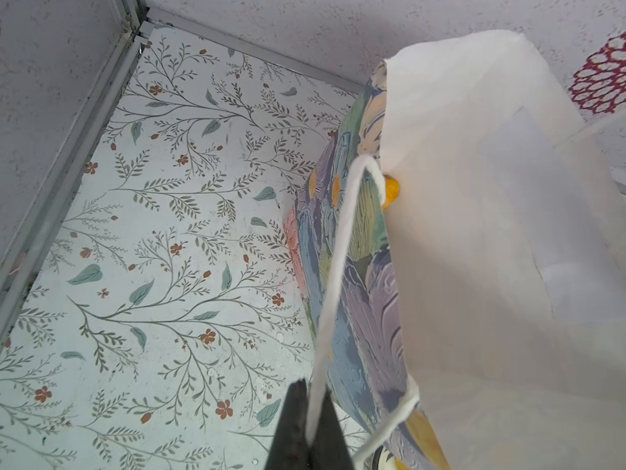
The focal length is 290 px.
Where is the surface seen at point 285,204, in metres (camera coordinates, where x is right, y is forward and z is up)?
(-0.040, 0.399, 0.039)

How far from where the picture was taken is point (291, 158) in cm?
42.0

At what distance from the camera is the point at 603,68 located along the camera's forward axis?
16.64 inches

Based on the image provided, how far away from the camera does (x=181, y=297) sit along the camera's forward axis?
339mm

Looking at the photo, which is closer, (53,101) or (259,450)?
(259,450)

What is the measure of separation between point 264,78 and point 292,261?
27.2 centimetres

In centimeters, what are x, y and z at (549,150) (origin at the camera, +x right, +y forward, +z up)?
(14.7, 18.1, 4.9)

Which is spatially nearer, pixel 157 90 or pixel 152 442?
pixel 152 442

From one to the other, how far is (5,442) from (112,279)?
0.165 m

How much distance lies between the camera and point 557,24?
381mm

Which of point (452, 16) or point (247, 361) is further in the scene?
point (452, 16)

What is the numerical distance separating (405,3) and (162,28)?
35.0 centimetres

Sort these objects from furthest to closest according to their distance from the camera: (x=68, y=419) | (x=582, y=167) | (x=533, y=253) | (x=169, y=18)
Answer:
(x=169, y=18), (x=68, y=419), (x=533, y=253), (x=582, y=167)

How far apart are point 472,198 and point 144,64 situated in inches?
17.77

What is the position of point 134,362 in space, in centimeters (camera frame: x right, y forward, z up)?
(-19.5, 31.2, -13.1)

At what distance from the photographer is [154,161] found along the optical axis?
372 mm

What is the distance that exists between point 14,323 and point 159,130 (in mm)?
259

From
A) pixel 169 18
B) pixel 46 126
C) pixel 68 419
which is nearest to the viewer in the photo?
pixel 68 419

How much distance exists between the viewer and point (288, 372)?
34.6cm

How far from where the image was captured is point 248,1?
0.418 metres

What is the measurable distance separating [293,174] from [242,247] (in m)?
0.122

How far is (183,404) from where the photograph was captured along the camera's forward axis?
0.313 meters

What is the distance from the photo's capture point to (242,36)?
18.55 inches
